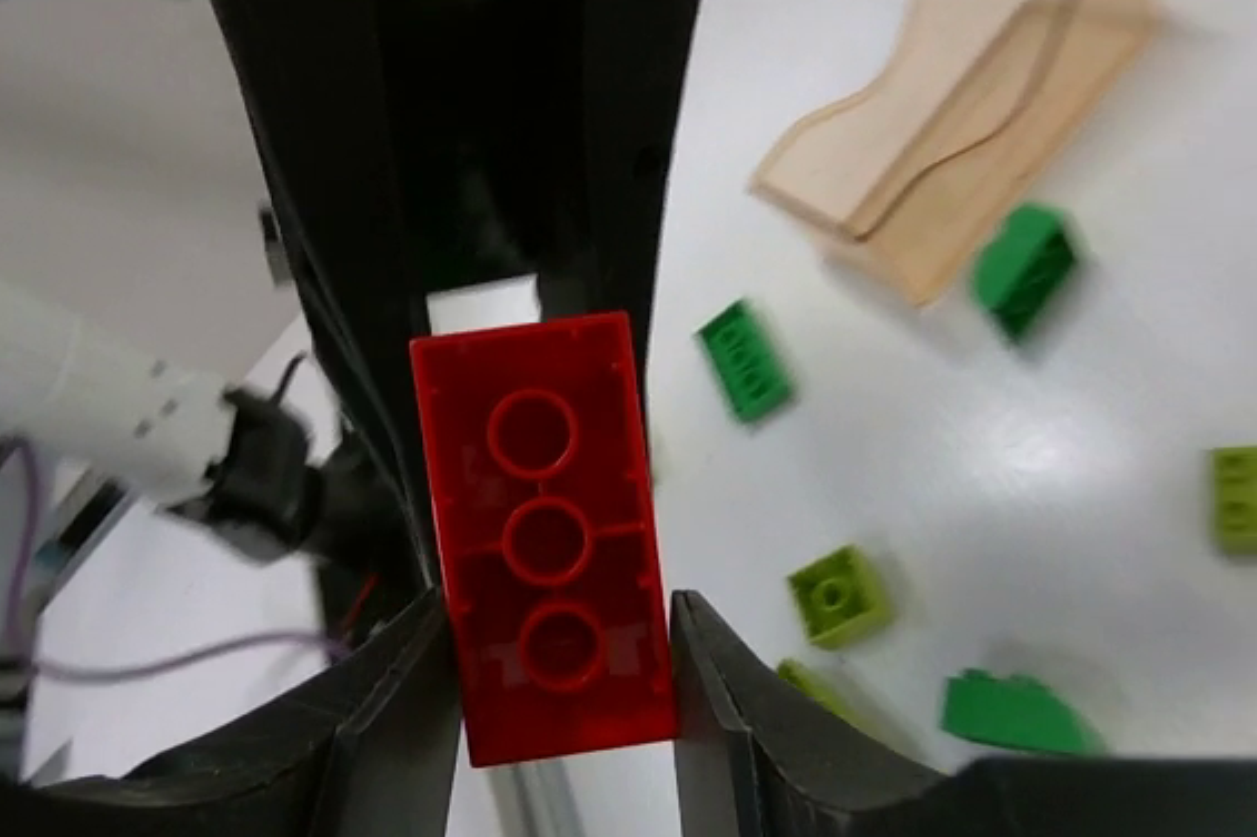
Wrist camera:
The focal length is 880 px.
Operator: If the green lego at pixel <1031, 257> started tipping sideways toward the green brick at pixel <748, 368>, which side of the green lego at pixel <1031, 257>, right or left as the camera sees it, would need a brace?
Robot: Left.
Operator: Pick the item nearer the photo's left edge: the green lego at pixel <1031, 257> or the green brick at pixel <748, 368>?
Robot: The green brick.
